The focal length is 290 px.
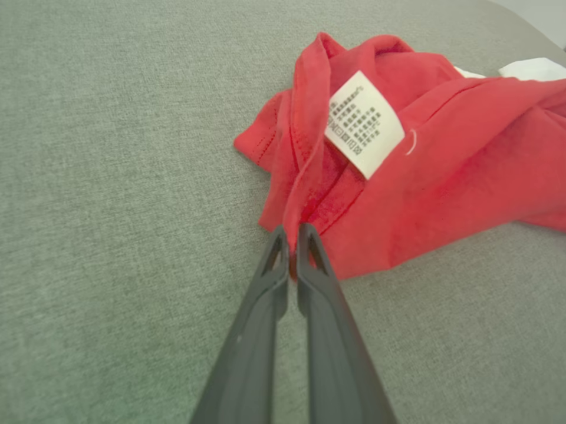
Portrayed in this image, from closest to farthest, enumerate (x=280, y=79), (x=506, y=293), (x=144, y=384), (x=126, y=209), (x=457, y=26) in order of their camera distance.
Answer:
(x=144, y=384) < (x=126, y=209) < (x=506, y=293) < (x=280, y=79) < (x=457, y=26)

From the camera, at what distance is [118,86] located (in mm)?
175

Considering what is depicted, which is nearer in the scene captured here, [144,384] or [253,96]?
[144,384]

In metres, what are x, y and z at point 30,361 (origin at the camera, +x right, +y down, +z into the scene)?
(-0.095, 0.056, 0.102)

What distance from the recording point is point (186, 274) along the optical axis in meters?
0.13

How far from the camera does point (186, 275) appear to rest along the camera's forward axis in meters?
0.13

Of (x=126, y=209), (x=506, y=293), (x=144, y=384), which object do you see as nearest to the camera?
(x=144, y=384)

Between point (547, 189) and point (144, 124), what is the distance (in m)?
0.22

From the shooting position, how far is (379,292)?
151 millimetres

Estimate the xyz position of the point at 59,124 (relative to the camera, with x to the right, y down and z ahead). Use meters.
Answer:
(-0.119, -0.047, 0.153)

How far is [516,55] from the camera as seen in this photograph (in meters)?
0.36

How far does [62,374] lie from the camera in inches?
4.06

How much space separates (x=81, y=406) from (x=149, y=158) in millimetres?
114

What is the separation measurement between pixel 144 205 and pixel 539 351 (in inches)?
9.52

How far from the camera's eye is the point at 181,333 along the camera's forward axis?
0.12 m

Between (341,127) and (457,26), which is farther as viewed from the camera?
(457,26)

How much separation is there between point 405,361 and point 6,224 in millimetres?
197

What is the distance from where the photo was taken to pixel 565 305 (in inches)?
7.19

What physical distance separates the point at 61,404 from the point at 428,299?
6.91 inches

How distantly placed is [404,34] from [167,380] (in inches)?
14.60

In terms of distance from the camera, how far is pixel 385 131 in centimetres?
12.3

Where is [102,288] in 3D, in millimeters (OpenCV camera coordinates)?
(-76, 32, 119)
